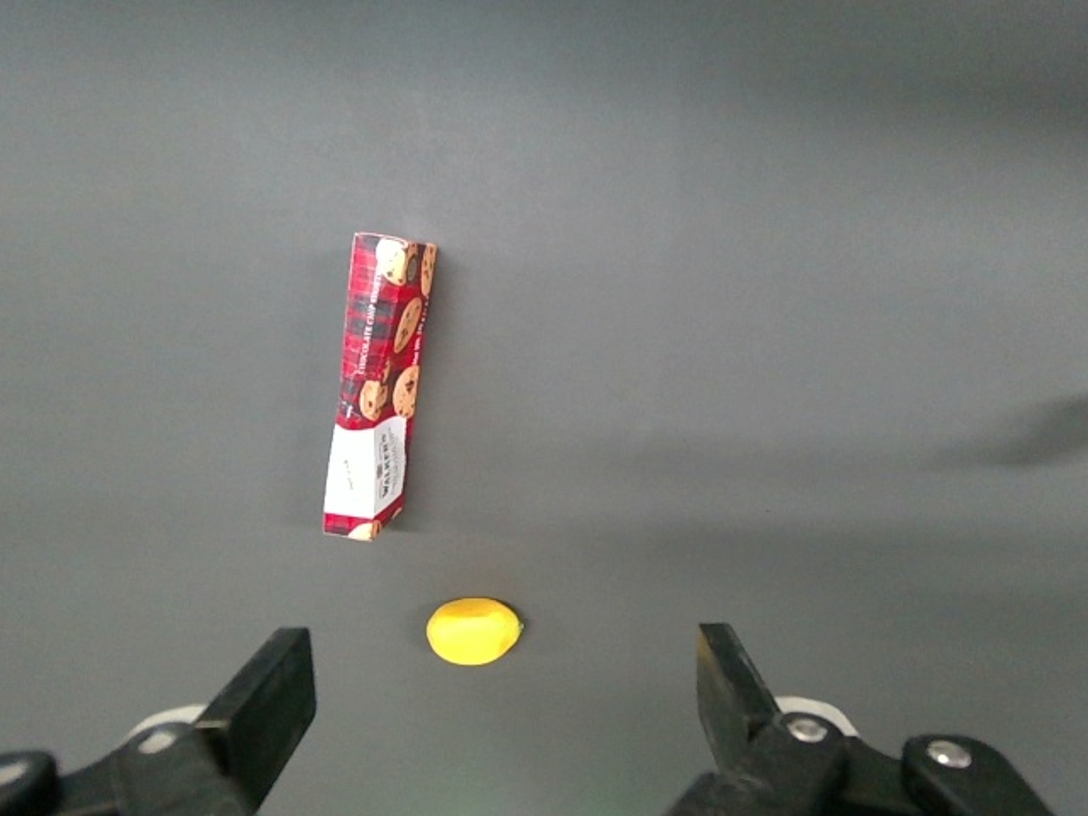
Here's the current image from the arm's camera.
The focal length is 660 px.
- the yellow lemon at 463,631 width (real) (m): 0.057
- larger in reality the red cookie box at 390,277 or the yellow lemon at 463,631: red cookie box
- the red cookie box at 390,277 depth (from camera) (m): 0.465
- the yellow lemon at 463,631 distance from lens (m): 0.571
